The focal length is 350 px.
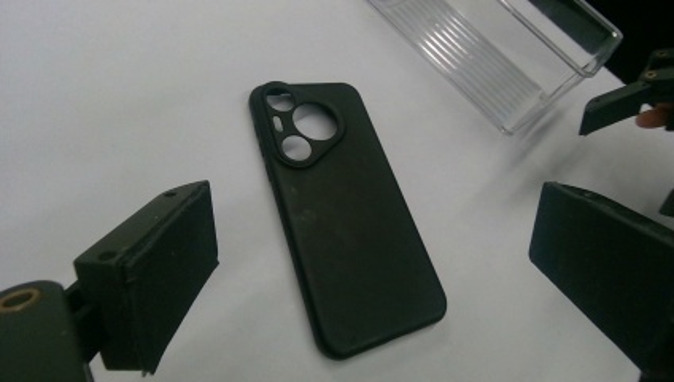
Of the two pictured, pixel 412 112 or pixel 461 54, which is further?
pixel 461 54

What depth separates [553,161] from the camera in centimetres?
29.3

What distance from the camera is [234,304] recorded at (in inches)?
6.49

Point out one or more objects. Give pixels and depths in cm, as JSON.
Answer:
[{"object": "case", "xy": [350, 215], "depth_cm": 19.5}]

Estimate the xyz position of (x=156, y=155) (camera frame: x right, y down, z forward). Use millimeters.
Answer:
(-98, -20, 186)

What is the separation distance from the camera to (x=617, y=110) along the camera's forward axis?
0.224 meters

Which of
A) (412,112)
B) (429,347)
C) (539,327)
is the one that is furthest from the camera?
(412,112)

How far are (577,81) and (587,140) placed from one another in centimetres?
10.5

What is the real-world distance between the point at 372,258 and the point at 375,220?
23 millimetres

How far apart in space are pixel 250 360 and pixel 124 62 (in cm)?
18.4

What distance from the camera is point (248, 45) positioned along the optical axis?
0.243 meters

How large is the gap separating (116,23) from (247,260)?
0.174m

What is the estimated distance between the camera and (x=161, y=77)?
20.9 cm

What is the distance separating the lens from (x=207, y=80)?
8.59 inches

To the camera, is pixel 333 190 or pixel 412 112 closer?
pixel 333 190

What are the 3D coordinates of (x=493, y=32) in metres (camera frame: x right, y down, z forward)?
(0.161, -0.163, 0.353)

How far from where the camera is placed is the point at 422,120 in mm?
264

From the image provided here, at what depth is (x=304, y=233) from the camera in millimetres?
181
